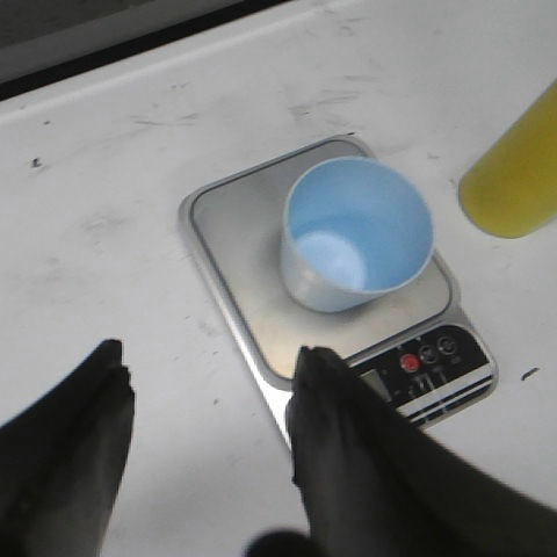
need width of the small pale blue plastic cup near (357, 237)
~0.076 m
